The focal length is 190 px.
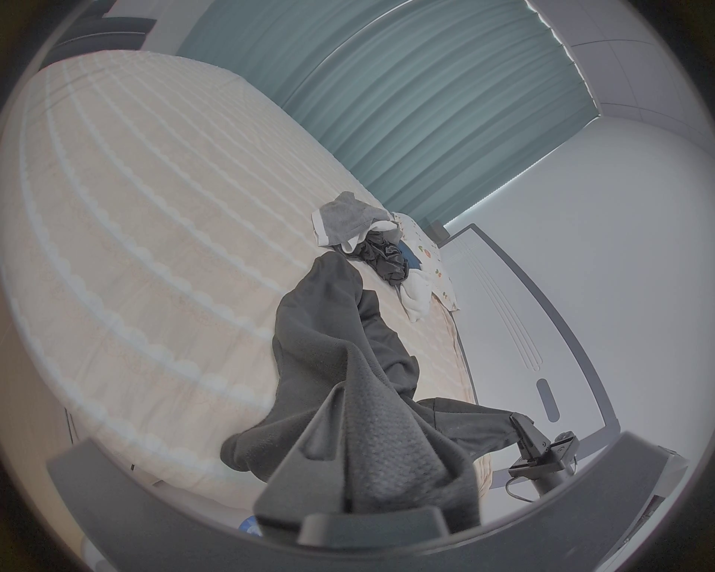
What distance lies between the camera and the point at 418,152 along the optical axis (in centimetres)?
131.8

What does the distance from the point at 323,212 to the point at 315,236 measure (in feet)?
0.280

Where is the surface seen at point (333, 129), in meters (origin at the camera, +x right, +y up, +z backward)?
(-0.181, 1.246, -1.275)

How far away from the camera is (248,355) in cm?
19.1

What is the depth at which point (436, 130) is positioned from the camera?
3.883ft

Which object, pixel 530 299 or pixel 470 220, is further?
pixel 470 220

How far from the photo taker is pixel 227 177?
29.9 cm

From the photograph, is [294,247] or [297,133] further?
[297,133]

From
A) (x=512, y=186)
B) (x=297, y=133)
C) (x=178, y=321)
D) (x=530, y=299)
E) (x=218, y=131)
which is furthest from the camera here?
(x=512, y=186)

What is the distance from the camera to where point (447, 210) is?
1.589m

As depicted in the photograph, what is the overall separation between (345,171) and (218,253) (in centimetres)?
111.7

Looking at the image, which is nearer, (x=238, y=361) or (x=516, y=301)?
(x=238, y=361)

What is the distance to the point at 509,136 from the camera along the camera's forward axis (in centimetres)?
107.2

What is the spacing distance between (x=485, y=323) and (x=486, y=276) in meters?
0.293

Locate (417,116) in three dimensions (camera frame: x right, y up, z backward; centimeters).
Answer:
(46.6, 129.1, -114.3)

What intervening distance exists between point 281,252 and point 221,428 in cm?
26.5

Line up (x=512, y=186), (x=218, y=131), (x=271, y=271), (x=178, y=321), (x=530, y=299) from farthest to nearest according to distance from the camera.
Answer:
(x=512, y=186) → (x=530, y=299) → (x=218, y=131) → (x=271, y=271) → (x=178, y=321)

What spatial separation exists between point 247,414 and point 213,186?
34.7 centimetres

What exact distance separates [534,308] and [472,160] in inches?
52.24

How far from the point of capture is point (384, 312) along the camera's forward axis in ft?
1.574

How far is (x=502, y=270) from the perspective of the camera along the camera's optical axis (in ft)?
2.838

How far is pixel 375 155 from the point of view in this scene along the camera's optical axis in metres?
1.377

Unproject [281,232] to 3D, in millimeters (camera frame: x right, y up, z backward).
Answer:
(-141, 100, -343)
